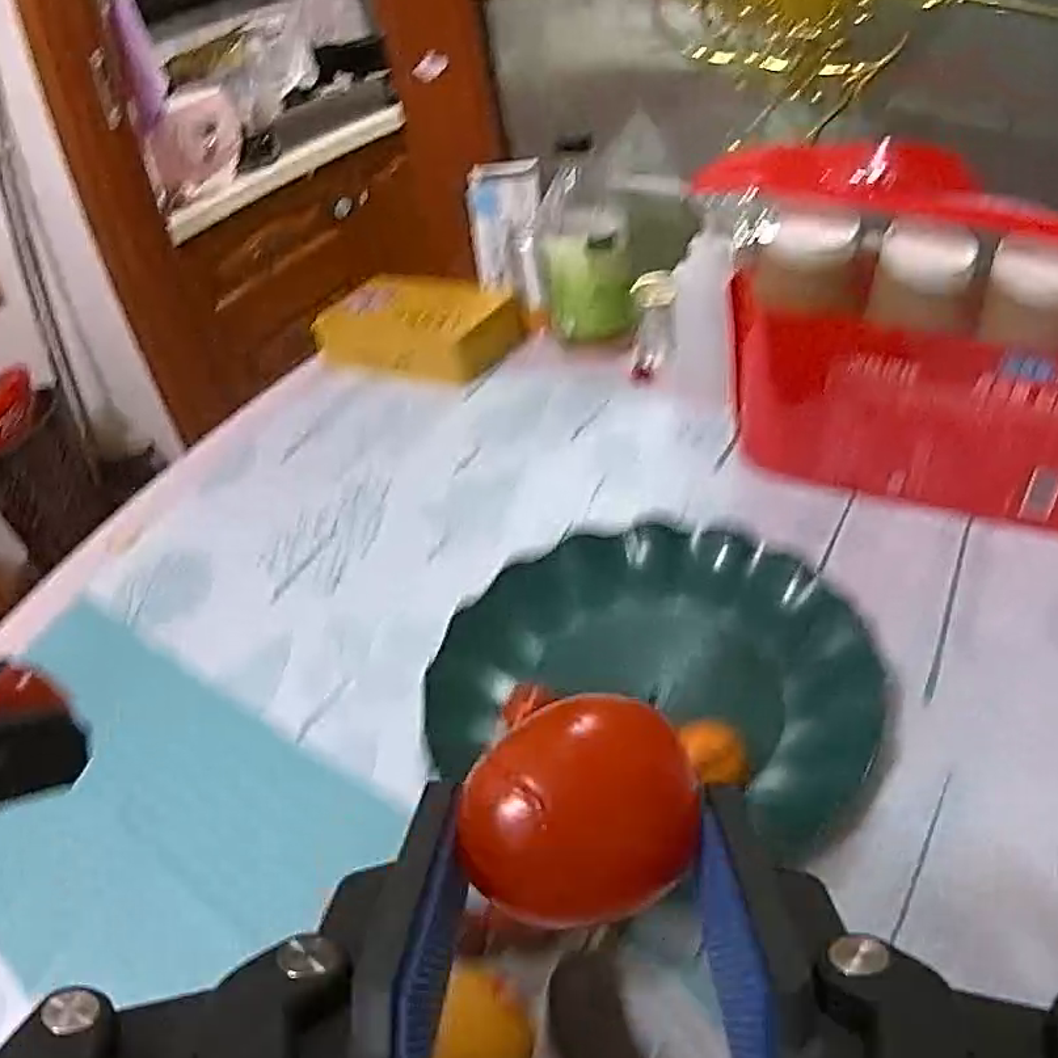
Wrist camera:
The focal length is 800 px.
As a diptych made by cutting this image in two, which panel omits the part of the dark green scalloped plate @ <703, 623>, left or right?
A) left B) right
A) left

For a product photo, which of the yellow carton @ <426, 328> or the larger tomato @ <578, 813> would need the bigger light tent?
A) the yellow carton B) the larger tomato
A) the yellow carton

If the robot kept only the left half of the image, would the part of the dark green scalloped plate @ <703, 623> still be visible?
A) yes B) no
B) no

